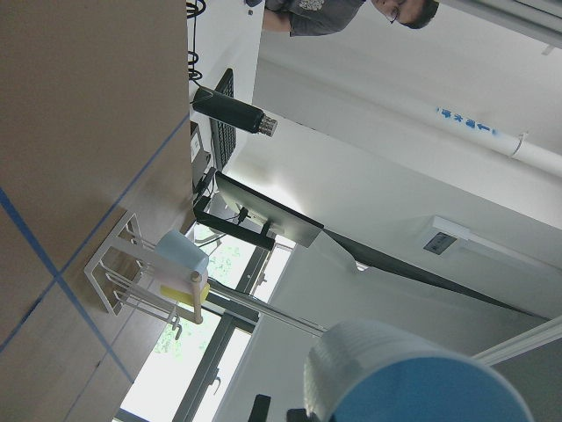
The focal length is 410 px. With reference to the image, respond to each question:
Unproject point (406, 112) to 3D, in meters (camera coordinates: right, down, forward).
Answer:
(0.755, -0.613, 2.475)

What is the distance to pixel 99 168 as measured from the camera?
586mm

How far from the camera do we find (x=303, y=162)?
2.672 metres

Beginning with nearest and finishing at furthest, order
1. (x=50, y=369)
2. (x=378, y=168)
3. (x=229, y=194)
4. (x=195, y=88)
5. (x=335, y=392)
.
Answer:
(x=335, y=392)
(x=50, y=369)
(x=195, y=88)
(x=229, y=194)
(x=378, y=168)

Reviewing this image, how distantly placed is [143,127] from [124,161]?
0.065 metres

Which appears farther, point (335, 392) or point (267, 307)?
point (267, 307)

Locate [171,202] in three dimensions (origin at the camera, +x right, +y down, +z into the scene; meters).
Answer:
(-0.250, -0.024, 0.929)

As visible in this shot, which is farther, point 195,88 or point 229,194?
point 229,194

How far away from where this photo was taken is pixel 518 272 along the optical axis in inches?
107.69

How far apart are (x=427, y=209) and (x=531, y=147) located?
687 millimetres

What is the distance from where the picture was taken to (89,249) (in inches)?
25.59

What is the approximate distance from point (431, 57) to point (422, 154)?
632 millimetres

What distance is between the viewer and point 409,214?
8.826ft

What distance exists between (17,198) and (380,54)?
102.06 inches

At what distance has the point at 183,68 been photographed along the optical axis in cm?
71.2

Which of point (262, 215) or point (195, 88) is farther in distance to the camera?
point (262, 215)

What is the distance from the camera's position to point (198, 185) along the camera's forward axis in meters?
1.289

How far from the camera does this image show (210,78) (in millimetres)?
1142

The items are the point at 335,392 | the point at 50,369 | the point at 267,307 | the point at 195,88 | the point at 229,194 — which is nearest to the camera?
the point at 335,392

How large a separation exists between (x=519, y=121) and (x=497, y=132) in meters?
0.374

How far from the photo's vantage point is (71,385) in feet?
2.618

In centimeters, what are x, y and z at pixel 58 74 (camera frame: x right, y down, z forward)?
(-23.7, -14.8, 43.3)

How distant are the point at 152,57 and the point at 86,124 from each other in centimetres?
15.5
